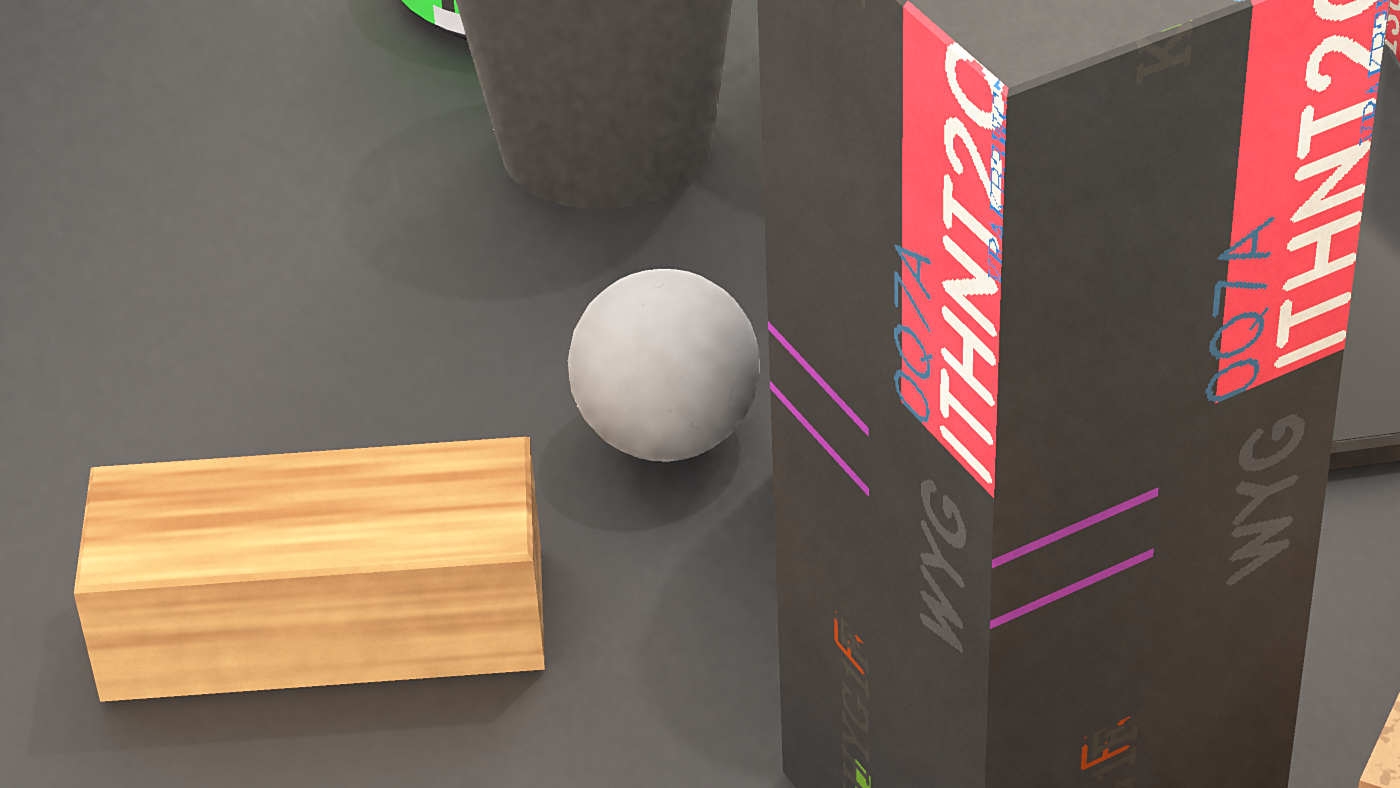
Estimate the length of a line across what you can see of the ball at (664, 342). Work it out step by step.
True size ≈ 4.2 cm
Endpoints: (664, 269), (664, 460)
Size in pixels = 460 − 269 = 191 px
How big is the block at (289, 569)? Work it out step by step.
True size ≈ 9.4 cm
Endpoints: (75, 585), (540, 552)
Size in pixels = √((540 − 75)² + (585 − 552)²) = 466 px
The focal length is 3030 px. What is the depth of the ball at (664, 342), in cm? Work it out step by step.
Depth = focal length × true size ÷ size in pixels = 3030 × 4.2 ÷ 191 = 66.6 cm
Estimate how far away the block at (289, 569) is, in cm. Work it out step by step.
Depth = focal length × true size ÷ size in pixels = 3030 × 9.4 ÷ 466 = 61.1 cm
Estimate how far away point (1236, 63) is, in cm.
44.6
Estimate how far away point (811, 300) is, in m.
0.512
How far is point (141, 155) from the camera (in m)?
0.780
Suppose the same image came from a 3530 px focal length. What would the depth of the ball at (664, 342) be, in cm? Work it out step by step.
Depth = focal length × true size ÷ size in pixels = 3530 × 4.2 ÷ 191 = 77.6 cm
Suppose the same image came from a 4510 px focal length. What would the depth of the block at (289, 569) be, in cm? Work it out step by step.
Depth = focal length × true size ÷ size in pixels = 4510 × 9.4 ÷ 466 = 91.0 cm
